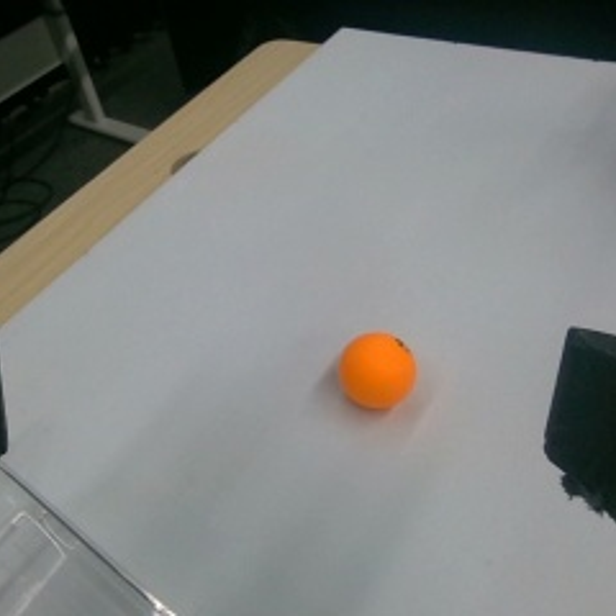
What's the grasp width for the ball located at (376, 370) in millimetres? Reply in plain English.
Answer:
Probably around 41 mm.
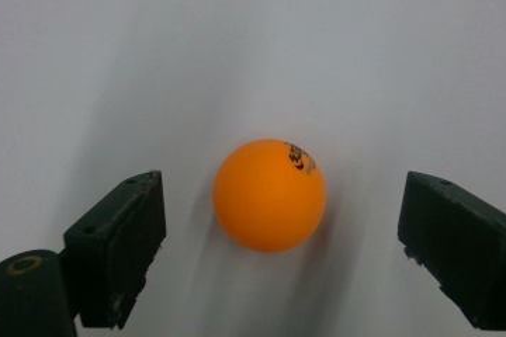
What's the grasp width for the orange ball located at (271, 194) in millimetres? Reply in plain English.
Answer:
Probably around 40 mm.
